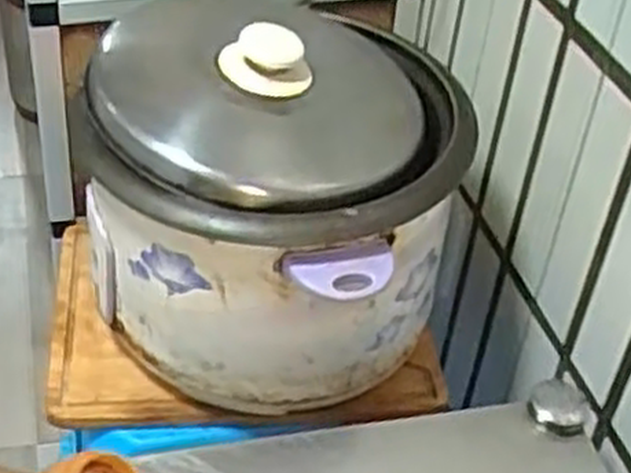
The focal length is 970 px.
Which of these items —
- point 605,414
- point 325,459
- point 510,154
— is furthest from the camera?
point 510,154

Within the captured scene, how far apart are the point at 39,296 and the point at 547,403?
972mm

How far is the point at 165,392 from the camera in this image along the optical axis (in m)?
0.80

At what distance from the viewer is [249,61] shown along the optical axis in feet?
2.36

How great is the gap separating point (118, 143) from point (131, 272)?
0.354 ft

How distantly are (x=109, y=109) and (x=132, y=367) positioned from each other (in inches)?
9.09

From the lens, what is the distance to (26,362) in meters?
1.43

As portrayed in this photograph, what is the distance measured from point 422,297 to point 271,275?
0.16 metres

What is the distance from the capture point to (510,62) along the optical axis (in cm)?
86.8

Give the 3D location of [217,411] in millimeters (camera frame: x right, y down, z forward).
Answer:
(-80, 139, 796)

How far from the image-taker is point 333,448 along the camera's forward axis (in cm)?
69.3

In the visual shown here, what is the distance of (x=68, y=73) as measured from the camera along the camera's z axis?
38.89 inches

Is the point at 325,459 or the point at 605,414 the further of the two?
the point at 605,414

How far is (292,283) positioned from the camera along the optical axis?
2.220 feet

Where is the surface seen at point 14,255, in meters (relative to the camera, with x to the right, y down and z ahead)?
(-0.499, 0.033, 1.580)

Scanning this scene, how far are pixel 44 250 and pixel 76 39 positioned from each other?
0.71m

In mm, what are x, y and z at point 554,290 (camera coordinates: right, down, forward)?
(195, 43, 849)

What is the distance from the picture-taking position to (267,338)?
71.7cm

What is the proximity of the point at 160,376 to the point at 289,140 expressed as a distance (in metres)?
0.23

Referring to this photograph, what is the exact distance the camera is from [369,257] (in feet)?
2.17

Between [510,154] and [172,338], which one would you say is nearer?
[172,338]

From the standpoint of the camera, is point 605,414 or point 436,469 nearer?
point 436,469

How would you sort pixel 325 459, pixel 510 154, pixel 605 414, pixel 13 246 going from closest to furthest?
pixel 325 459 < pixel 605 414 < pixel 510 154 < pixel 13 246
